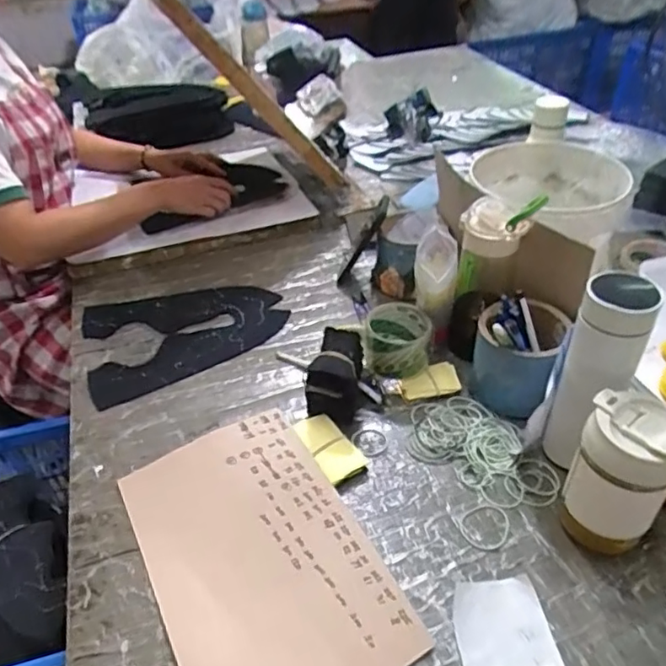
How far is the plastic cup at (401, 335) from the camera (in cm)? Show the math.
Opposite edges: (397, 301), (397, 378)
True size ~ 10.2 cm
Apparent size = 378 - 301 = 77 px
Focal length ~ 570 px
Depth = focal length * true size / apparent size = 570 * 10.2 / 77 = 75.5 cm
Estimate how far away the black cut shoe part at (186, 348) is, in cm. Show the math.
Opposite edges: (81, 329), (282, 299)
True size ~ 30.0 cm
Apparent size = sqrt((282 - 81)**2 + (329 - 299)**2) = 203 px
Depth = focal length * true size / apparent size = 570 * 30.0 / 203 = 84.2 cm
